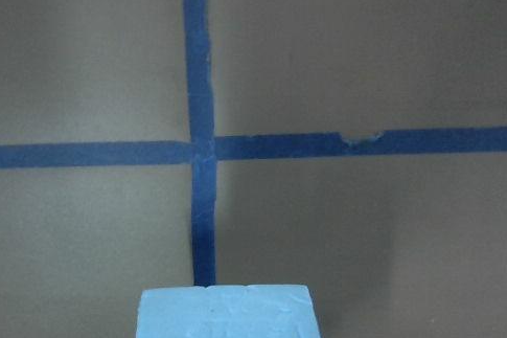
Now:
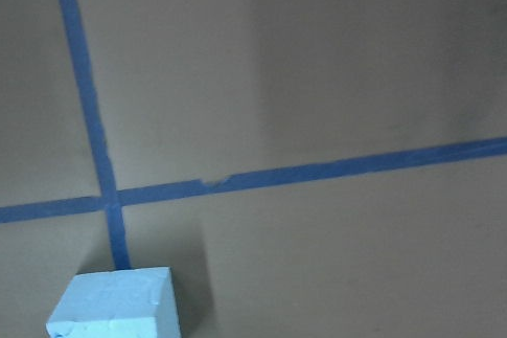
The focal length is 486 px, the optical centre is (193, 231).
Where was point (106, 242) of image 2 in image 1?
[185, 209]
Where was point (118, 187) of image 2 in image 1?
[217, 132]
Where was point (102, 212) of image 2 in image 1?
[188, 167]
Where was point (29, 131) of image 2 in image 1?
[100, 32]
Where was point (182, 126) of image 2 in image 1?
[331, 49]
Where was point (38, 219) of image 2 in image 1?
[92, 167]
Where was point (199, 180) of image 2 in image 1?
[337, 134]
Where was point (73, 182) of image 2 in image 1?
[153, 118]
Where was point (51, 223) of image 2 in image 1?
[111, 175]
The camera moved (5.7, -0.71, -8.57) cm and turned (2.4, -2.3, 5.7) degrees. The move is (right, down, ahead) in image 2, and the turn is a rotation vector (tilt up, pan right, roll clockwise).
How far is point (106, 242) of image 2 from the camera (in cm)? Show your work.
In image 1: (185, 209)
Lens distortion: small
Without the rotation = (185, 209) rotated by (-2.4, 2.3, -5.7) degrees = (203, 229)
Disparity in x = 203 - 106 = 97 px
Pixels from centre = 203 - 193 = 10 px
Depth = (focal length * move right - pixels from centre * move ahead) / disparity = (486 * 5.7 - 10 * (-8.57)) / 97 = (2770.2 - (-85.7)) / 97 = 2855.9 / 97 = 29.4 cm
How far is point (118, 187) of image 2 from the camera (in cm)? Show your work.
In image 1: (217, 132)
Lens distortion: small
Without the rotation = (217, 132) rotated by (-2.4, 2.3, -5.7) degrees = (227, 150)
Disparity in x = 227 - 118 = 109 px
Pixels from centre = 227 - 193 = 34 px
Depth = (focal length * move right - pixels from centre * move ahead) / disparity = (486 * 5.7 - 34 * (-8.57)) / 109 = (2770.2 - (-291.38)) / 109 = 3061.58 / 109 = 28.1 cm
